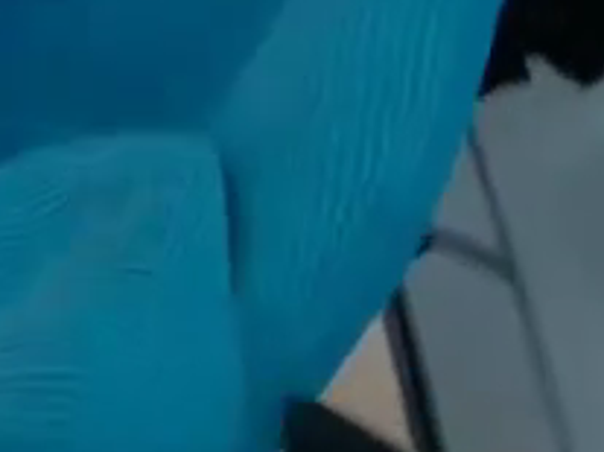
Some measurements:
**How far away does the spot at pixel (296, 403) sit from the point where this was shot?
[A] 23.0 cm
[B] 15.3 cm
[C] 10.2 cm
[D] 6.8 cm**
[C] 10.2 cm

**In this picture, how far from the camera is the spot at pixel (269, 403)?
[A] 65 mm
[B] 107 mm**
[B] 107 mm

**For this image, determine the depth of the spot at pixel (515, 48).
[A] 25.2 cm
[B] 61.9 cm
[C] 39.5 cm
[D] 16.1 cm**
[B] 61.9 cm

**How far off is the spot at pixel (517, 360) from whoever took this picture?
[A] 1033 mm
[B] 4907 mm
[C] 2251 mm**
[C] 2251 mm

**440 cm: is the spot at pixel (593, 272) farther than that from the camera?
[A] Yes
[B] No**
[B] No

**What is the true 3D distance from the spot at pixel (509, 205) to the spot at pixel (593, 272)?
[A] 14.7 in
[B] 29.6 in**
[A] 14.7 in

